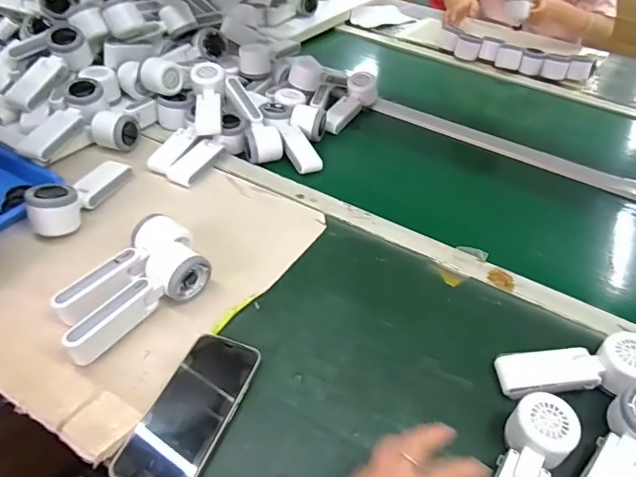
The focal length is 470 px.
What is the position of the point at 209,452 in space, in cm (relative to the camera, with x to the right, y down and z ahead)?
(-9.9, 19.9, 44.5)

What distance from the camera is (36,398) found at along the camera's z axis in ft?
1.635

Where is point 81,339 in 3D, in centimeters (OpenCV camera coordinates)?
(-23.6, 10.2, 49.3)

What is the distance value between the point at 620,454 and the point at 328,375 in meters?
0.296

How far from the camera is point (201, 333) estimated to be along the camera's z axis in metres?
0.549

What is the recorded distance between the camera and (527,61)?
113.4cm

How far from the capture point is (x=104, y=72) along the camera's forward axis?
835mm

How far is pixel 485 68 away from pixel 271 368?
99.0 cm

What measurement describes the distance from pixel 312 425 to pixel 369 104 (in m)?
0.674

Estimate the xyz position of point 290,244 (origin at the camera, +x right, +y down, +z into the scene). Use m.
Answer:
(-0.037, 0.008, 0.653)

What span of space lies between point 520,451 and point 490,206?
0.740 metres

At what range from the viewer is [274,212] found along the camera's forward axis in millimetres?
702

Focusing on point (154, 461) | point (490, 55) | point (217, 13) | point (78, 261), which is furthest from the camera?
point (490, 55)

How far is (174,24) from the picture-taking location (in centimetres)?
92.5

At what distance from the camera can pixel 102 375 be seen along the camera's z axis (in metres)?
0.512

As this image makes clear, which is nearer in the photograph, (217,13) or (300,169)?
(300,169)

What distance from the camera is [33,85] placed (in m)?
0.782

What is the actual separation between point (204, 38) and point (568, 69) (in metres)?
0.868

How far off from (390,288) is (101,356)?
0.336 m

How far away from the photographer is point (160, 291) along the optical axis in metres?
0.554

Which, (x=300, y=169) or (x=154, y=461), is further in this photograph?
(x=300, y=169)

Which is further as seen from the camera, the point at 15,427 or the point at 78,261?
the point at 15,427

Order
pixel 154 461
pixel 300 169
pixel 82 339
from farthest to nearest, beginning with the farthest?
pixel 300 169
pixel 82 339
pixel 154 461
